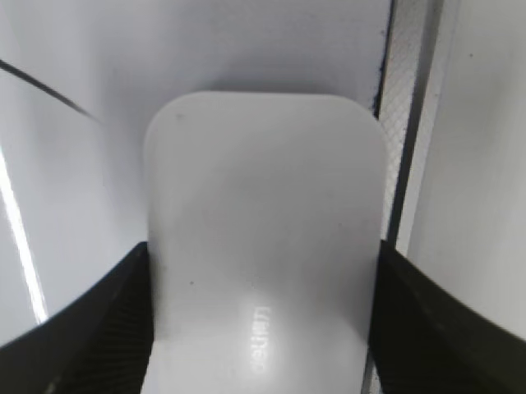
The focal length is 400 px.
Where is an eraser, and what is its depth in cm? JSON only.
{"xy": [263, 180], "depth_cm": 9.9}
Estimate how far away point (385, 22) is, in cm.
11.8
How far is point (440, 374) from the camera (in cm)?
6.9
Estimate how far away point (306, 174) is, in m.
0.099
